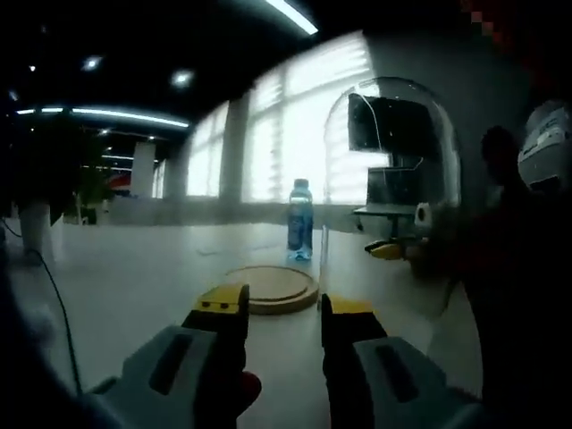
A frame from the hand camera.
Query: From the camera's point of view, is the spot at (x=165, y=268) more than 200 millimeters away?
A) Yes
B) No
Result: A) Yes
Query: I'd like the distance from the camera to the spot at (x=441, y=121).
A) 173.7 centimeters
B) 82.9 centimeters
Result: B) 82.9 centimeters
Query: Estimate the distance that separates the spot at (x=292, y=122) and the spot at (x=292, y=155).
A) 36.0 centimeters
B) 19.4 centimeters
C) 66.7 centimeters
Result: A) 36.0 centimeters
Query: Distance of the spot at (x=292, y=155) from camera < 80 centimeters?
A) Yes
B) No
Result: B) No
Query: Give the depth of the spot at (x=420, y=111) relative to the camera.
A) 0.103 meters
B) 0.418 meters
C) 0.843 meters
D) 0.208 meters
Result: C) 0.843 meters
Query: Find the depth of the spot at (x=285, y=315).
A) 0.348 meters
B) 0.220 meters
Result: B) 0.220 meters
